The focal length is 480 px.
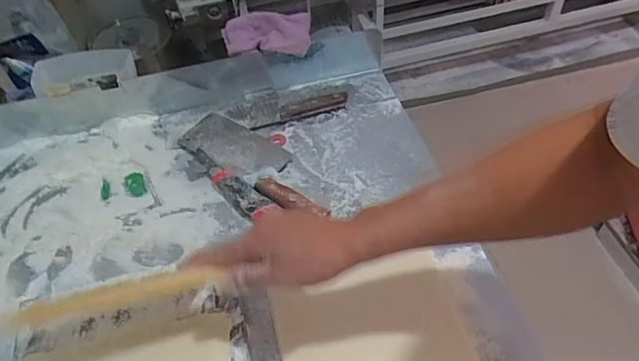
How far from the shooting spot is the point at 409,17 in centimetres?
237.4

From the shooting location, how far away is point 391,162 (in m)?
0.79

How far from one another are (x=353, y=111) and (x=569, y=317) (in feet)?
3.59

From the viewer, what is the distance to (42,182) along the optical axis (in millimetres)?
794

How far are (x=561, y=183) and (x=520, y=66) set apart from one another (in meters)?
2.25

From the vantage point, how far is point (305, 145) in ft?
2.72

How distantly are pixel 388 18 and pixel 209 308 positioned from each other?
199.6 centimetres

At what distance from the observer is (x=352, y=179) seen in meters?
0.77

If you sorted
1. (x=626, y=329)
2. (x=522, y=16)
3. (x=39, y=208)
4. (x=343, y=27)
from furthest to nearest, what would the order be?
(x=522, y=16) → (x=343, y=27) → (x=626, y=329) → (x=39, y=208)

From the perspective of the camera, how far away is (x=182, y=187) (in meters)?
0.77

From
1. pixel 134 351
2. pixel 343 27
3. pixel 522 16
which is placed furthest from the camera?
pixel 522 16

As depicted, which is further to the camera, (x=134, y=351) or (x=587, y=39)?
(x=587, y=39)

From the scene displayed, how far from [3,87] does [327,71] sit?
2.542 feet

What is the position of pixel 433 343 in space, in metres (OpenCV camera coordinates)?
(0.142, 0.202, 0.595)

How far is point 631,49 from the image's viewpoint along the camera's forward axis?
232.2 cm

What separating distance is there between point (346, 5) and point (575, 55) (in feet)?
4.15

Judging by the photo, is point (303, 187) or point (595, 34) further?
point (595, 34)

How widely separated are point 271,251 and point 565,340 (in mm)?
1388

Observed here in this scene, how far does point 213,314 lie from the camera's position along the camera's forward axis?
0.59 metres

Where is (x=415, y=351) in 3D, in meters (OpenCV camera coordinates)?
(0.118, 0.209, 0.590)

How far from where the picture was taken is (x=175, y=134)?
2.823ft

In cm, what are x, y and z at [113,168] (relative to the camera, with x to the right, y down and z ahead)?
(-33.8, -1.9, 79.9)
